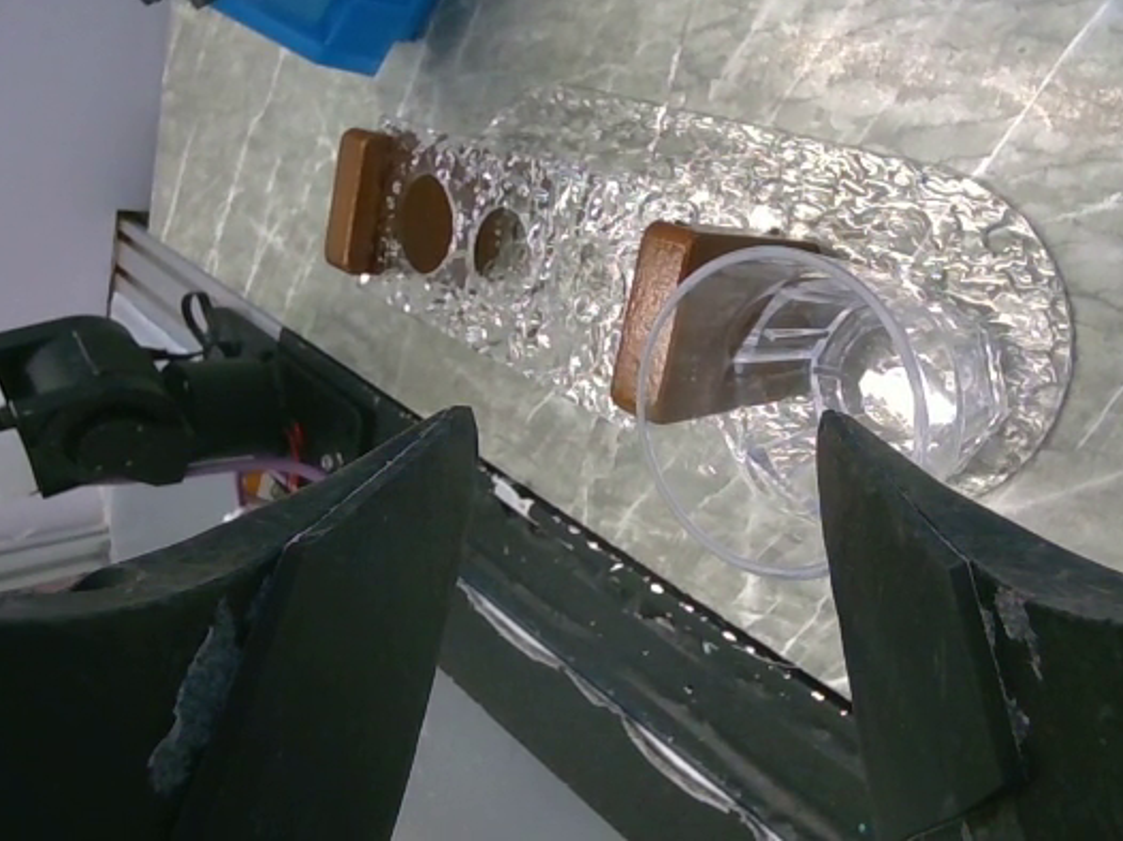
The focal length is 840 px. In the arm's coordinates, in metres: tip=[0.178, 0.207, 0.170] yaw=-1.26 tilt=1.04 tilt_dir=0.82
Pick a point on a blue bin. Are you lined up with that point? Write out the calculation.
Blue bin: at (346, 20)
Spot straight below the gripper: (961, 375)
Offset right in the image ≈ -0.277 m
Offset up in the image ≈ 0.157 m
Image right, in the arm's axes = (cos(yaw), sin(yaw)) = (cos(-1.26), sin(-1.26)) = (0.306, -0.952)
Image up, in the arm's axes = (-sin(yaw), cos(yaw)) = (0.952, 0.306)
Move = offset right * image right + offset up * image up = -0.277 * (0.306, -0.952) + 0.157 * (0.952, 0.306) = (0.065, 0.312) m
Target = tip + move = (0.178, 0.207) + (0.065, 0.312) = (0.243, 0.519) m
Length of the move = sqrt(0.065^2 + 0.312^2) = 0.319 m
Lined up (within 0.02 m)? 0.319 >= 0.02, so no
